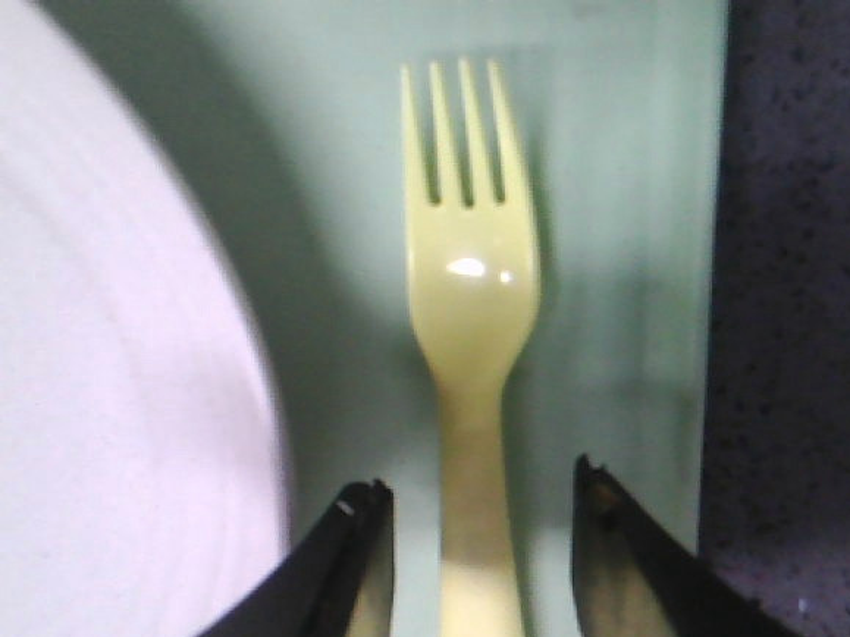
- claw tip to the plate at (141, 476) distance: 3.0 inches
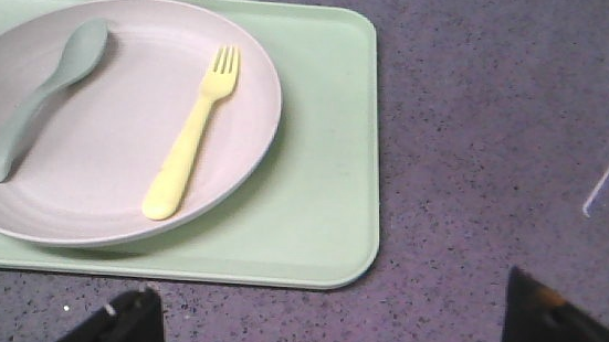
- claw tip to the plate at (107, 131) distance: 12.1 inches
